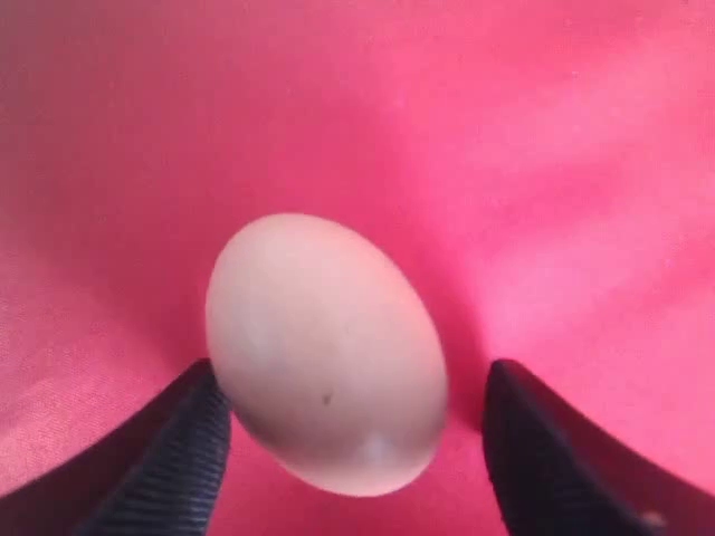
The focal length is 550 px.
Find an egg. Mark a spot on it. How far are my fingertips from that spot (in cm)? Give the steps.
Where the fingertips would meet: at (362, 399), depth ≈ 12.0 cm
Egg: at (324, 341), depth ≈ 10.0 cm
Ahead = object depth − fingertip depth = 10.0 − 12.0 = -2.0 cm
Right of the fingertips ≈ -0.7 cm
Down from the fingertips ≈ -1.6 cm
Straight-line distance = √(ahead² + right² + down²) = √((-2.0)² + (-0.7)² + (-1.6)²) = 2.7 cm
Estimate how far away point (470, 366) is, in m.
0.13
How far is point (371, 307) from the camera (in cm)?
10.5
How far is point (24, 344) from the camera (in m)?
0.13
